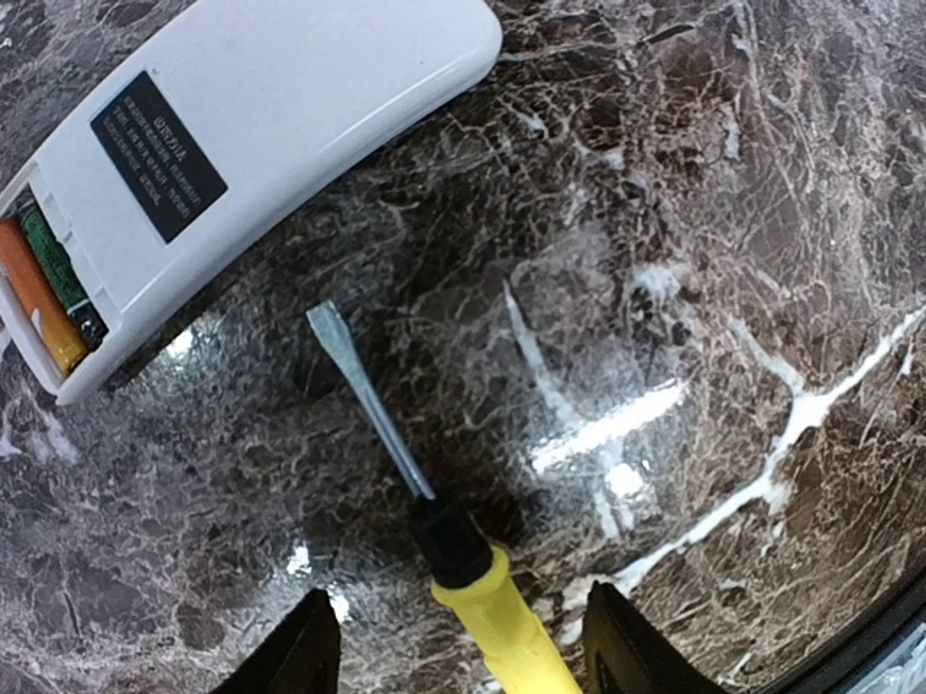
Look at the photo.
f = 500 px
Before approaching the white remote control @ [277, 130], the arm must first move 0.036 m left and 0.091 m up.
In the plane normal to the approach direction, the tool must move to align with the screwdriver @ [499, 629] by 0.009 m right and 0.015 m down.
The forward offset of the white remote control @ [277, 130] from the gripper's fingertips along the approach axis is 0.031 m.
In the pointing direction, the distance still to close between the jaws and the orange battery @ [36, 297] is 0.022 m.
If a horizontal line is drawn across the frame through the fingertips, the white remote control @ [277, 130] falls above it.
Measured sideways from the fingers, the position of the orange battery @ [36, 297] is 0.099 m left.
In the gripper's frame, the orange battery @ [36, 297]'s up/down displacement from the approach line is 0.062 m up.
